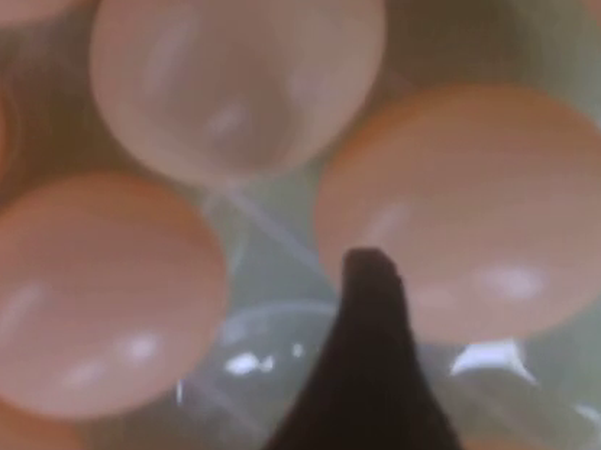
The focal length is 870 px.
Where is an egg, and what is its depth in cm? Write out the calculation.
Location: (474, 210)
Edge pixels: (475, 86), (475, 342)
Apparent size = 342 - 86 = 256 px
Actual size ~ 4.4 cm
Distance from the camera = focal length * actual size / apparent size = 870 * 4.4 / 256 = 15.0 cm
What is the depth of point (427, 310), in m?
0.15
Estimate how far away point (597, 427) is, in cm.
19.0
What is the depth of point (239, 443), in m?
0.20
